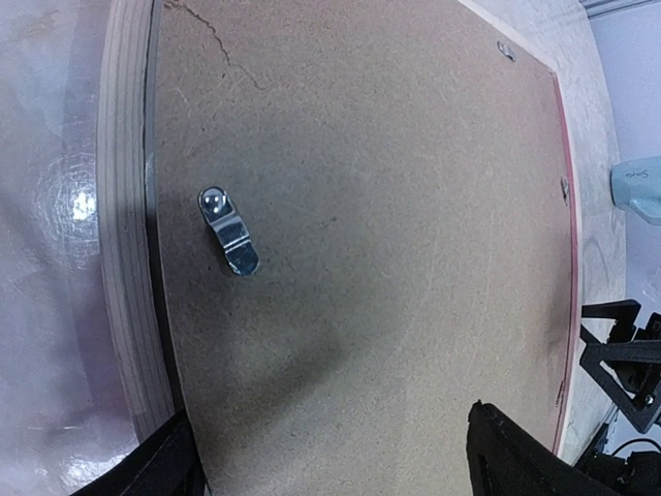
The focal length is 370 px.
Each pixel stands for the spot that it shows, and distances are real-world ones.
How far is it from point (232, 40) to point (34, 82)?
71 mm

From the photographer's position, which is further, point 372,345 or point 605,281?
point 605,281

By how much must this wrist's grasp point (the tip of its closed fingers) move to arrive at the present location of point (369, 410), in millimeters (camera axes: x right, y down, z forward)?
(15, 17, 49)

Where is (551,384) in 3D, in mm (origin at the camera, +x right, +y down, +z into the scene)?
(191, 118, 263)

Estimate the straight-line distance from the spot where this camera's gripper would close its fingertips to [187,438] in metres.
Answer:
0.04

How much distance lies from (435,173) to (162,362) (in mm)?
142

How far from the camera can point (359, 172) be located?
0.14 metres

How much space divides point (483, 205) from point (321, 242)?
11.1 cm

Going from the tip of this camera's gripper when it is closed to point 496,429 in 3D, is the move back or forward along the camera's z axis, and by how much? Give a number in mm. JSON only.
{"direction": "back", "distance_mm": 18}

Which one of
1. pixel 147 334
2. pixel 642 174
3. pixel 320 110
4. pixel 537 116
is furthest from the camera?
pixel 642 174

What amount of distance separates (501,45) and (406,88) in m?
0.13

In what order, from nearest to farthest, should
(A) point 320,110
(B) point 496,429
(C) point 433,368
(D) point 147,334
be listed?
(B) point 496,429 → (D) point 147,334 → (A) point 320,110 → (C) point 433,368

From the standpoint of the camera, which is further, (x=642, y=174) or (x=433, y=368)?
(x=642, y=174)

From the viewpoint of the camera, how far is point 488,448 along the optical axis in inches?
3.12

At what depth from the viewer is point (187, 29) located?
0.332ft

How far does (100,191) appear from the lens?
0.10 m

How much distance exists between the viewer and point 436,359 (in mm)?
168

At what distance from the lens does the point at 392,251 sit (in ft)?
0.49

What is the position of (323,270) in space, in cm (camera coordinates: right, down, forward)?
(-0.3, 0.8, 13.1)

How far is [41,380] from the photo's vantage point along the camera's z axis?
0.09 meters

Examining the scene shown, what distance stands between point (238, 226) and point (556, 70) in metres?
0.35

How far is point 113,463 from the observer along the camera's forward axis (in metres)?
0.10

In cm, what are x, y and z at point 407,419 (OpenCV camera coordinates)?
(3.6, 8.0, 15.6)

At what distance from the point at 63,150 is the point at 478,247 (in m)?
0.20

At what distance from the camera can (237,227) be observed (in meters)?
0.11

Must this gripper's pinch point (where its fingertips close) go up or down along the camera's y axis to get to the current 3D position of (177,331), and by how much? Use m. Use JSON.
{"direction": "up", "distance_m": 0.026}

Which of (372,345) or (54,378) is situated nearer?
(54,378)
